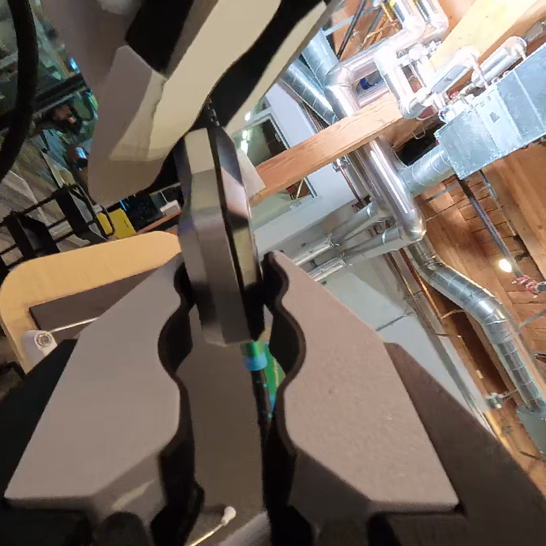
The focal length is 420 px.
[INFO] greater camera distance (point (69, 483), point (219, 403)): point (219, 403)
[INFO] greater camera distance (point (163, 369), point (167, 107)): point (167, 107)
[INFO] greater camera distance (point (533, 435), point (31, 250)): point (533, 435)
[INFO] measured depth of point (532, 205) (inches): 119
